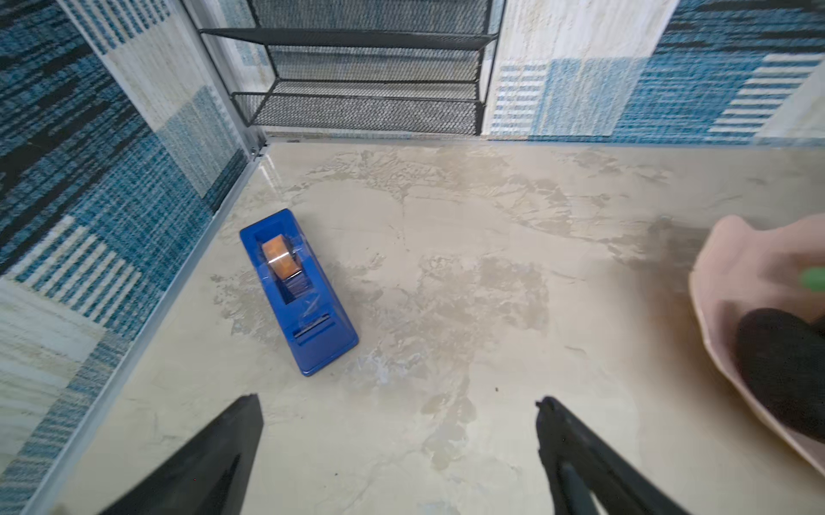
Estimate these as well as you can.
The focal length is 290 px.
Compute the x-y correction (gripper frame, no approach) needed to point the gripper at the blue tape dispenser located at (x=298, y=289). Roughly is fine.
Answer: left: 100 millimetres / down: 72 millimetres
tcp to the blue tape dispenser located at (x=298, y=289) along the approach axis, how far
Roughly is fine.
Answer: 174 millimetres
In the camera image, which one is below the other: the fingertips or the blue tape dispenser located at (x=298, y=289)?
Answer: the fingertips
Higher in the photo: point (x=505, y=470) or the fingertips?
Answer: the fingertips
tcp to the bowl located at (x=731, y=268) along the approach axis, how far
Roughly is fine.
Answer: 183 millimetres
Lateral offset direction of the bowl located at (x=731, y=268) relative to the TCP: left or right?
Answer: right
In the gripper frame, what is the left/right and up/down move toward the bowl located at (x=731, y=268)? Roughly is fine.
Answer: right: 327 millimetres / down: 55 millimetres
